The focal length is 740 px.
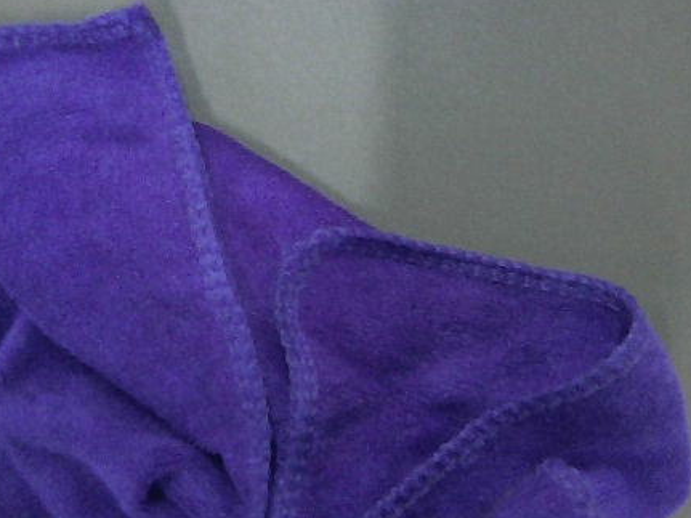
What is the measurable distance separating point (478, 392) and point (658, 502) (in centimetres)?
4.9

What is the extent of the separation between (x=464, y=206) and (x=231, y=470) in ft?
0.276

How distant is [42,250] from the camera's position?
169 millimetres

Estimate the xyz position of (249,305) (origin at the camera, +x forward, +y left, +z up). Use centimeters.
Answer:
(17.1, 2.2, -1.1)

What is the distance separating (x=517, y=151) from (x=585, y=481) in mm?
79

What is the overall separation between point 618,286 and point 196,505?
11.5 centimetres

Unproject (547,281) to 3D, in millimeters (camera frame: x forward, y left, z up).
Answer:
(176, -48, -5)

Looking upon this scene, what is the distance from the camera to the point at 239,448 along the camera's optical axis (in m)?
0.167

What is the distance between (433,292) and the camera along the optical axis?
0.176 meters

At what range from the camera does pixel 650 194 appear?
183 millimetres

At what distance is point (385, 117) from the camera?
7.26 inches

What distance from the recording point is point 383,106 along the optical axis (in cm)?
18.4

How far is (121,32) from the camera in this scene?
17.4 centimetres

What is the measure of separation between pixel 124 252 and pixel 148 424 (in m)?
0.041

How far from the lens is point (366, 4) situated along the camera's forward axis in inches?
7.22

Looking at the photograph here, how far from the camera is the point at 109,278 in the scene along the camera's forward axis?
169 mm

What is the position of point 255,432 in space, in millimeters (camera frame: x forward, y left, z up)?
(166, 20, -39)
